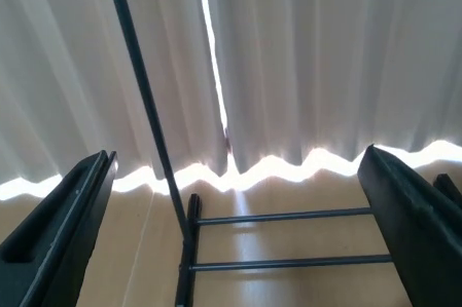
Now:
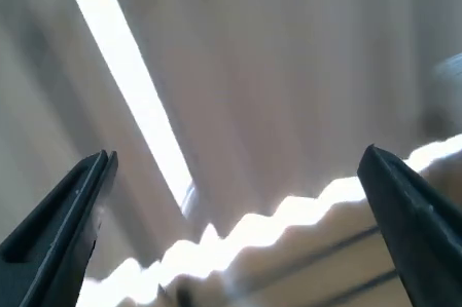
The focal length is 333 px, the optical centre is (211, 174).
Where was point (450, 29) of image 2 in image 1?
out of view
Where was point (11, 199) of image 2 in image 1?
[54, 67]
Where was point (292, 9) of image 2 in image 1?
out of view
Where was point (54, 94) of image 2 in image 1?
out of view
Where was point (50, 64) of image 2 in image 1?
out of view
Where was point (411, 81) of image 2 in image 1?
out of view
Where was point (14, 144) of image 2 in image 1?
[64, 9]
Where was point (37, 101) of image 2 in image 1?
out of view
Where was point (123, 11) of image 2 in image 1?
out of view
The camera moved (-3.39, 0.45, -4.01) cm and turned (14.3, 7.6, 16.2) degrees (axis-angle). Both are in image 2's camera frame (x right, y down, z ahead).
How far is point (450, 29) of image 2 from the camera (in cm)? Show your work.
In image 1: out of view, so can't triangulate
Depth by eye ≈ 99.7 cm
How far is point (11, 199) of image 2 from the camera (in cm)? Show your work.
In image 1: (54, 67)
Lens distortion: small
Corrected for the turn = (54, 67) rotated by (-14.3, -7.6, -16.2) degrees = (-11, 204)
Disparity in x = -11 - 11 = -22 px
Pixels from centre = -11 - 211 = -222 px
Depth = (focal length · move right - pixels from centre · move ahead) / disparity = (333 · (-3.39) - (-222) · (-4.01)) / (-22) = (-1128.87 - 890.22) / (-22) = -2019.09 / (-22) = 91.8 cm
